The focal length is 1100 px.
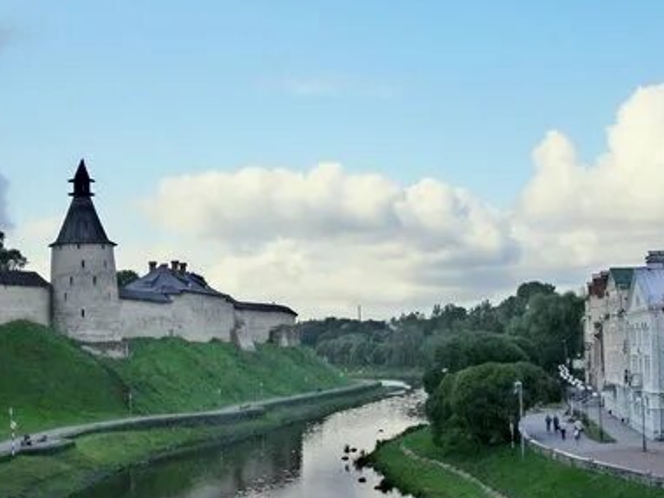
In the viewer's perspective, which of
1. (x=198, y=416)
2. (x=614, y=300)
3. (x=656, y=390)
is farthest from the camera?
(x=198, y=416)

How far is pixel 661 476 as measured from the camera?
34.7 m

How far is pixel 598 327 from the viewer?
242 ft

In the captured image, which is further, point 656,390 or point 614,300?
point 614,300

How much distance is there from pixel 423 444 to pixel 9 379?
102ft

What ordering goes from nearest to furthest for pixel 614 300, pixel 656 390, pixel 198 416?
pixel 656 390 < pixel 614 300 < pixel 198 416

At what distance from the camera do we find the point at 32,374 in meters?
78.3

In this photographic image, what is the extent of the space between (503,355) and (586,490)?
107 feet

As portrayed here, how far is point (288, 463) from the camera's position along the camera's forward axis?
207 ft

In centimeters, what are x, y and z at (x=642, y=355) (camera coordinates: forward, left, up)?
(5234, -1463, -502)

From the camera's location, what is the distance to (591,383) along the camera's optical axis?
7977 cm

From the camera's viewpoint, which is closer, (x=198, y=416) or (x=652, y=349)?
(x=652, y=349)

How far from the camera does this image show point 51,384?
7781cm

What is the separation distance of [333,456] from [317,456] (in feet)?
3.19

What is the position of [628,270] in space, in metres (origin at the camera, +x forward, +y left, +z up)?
(61.73, -16.46, -1.23)

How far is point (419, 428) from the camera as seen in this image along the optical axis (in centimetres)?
7283

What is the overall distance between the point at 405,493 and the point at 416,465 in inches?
184

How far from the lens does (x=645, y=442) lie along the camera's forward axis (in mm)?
45975

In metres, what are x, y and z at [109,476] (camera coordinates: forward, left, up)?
(56.11, 11.41, -11.63)

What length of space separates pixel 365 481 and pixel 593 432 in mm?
11570

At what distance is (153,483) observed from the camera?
2148 inches

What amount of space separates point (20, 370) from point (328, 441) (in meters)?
22.6
